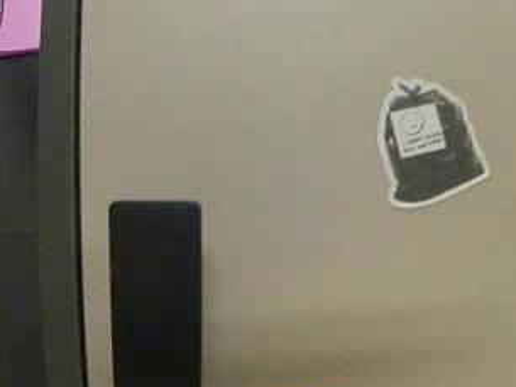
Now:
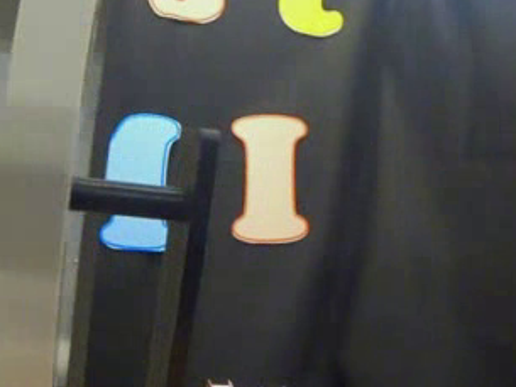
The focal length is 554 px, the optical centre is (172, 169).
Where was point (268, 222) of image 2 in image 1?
hidden
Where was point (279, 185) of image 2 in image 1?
out of view
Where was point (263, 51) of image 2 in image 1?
hidden
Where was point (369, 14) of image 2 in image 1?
out of view
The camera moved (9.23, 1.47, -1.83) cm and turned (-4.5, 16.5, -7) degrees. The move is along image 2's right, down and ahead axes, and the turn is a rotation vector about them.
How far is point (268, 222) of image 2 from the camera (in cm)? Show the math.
Match in image 1: hidden, so can't triangulate
Depth ≈ 103.1 cm
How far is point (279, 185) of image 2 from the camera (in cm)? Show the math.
Match in image 1: out of view, so can't triangulate
Depth ≈ 103.0 cm
